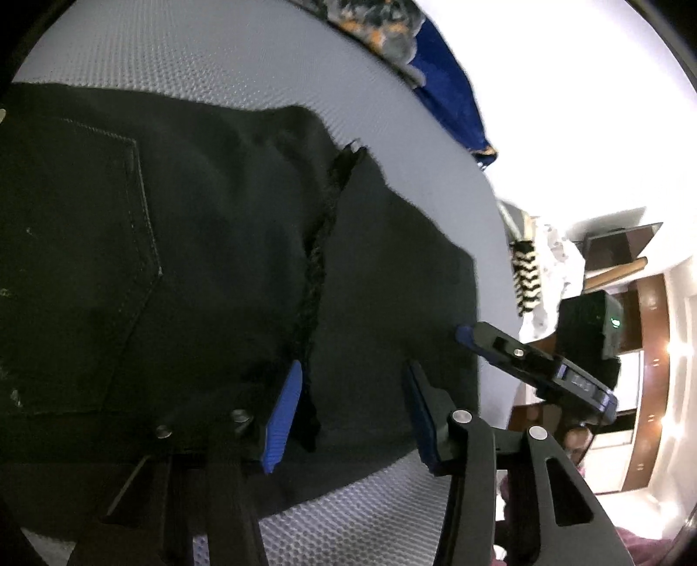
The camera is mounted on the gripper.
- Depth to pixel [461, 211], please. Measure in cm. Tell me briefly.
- The depth is 40 cm.
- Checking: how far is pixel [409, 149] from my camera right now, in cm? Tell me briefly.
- Close to 31 cm.
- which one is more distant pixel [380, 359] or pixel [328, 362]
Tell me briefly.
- That's pixel [380, 359].
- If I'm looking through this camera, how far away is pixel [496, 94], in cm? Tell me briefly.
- Looks like 42 cm.
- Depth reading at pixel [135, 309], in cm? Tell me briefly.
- It's about 8 cm away.
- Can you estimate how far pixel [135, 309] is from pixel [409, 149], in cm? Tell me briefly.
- Best guess: 34 cm.
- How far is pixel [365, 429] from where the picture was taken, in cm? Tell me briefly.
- Close to 16 cm.
